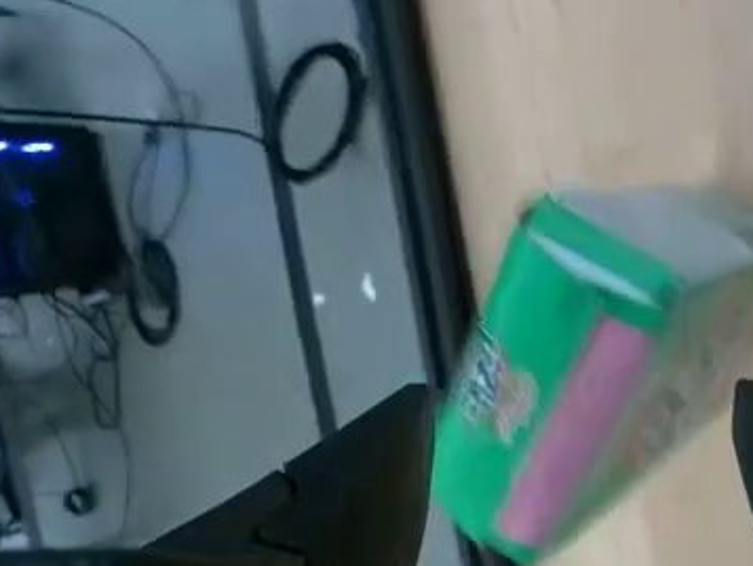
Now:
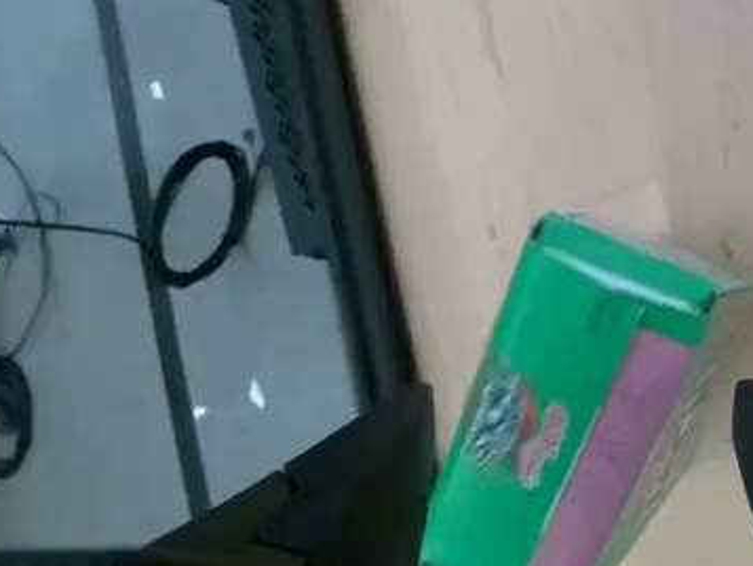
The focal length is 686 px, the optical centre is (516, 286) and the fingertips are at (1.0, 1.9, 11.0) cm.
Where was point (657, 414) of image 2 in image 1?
[621, 393]
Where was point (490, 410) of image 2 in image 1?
[478, 376]
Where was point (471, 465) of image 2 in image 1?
[464, 420]
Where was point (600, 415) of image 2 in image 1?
[565, 390]
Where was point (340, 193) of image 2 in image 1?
[403, 124]
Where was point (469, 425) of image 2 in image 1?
[463, 386]
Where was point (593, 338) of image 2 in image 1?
[560, 322]
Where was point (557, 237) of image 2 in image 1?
[543, 222]
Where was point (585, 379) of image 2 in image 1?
[552, 358]
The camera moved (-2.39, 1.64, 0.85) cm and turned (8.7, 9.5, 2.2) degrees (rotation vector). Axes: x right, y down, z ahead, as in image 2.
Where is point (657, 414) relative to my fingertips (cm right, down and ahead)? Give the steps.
Same point in image 1: (621, 393)
Lens distortion: small
Corrected for the turn = (621, 393) rotated by (-8.7, -9.5, -2.2) degrees = (514, 499)
Shift in x = 514 − 657 = -143 px
Pixels from centre = 514 − 516 = -2 px
Depth = (focal length × move right − pixels from centre × move ahead) ÷ shift = (686 × (-2.39) − (-2) × 0.85) ÷ (-143) = (-1639.54 − (-1.7)) ÷ (-143) = -1637.84 ÷ (-143) = 11.5 cm
Right of the camera = (x − centre x) × depth ÷ focal length = (657 − 516) × 11.5 ÷ 686 = 2.4 cm
Down from the camera = (y − centre y) × depth ÷ focal length = (414 − 286) × 11.5 ÷ 686 = 2.1 cm
Offset = (right, down, depth) − fingertips = (2.4, 2.1, 11.5) − (1.0, 1.9, 11.0) = (1.4, 0.2, 0.5) cm
Between the fingers? yes
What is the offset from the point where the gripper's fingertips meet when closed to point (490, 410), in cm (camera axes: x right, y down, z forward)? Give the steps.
Same point in image 1: (478, 376)
Lens distortion: small
Corrected for the turn = (478, 376) rotated by (-8.7, -9.5, -2.2) degrees = (364, 492)
Shift in x = 364 − 490 = -126 px
Pixels from centre = 364 − 516 = -152 px
Depth = (focal length × move right − pixels from centre × move ahead) ÷ shift = (686 × (-2.39) − (-152) × 0.85) ÷ (-126) = (-1639.54 − (-129.2)) ÷ (-126) = -1510.34 ÷ (-126) = 12.0 cm
Right of the camera = (x − centre x) × depth ÷ focal length = (490 − 516) × 12.0 ÷ 686 = -0.5 cm
Down from the camera = (y − centre y) × depth ÷ focal length = (410 − 286) × 12.0 ÷ 686 = 2.2 cm
Offset = (right, down, depth) − fingertips = (-0.5, 2.2, 12.0) − (1.0, 1.9, 11.0) = (-1.5, 0.3, 1.0) cm
Between the fingers? maybe
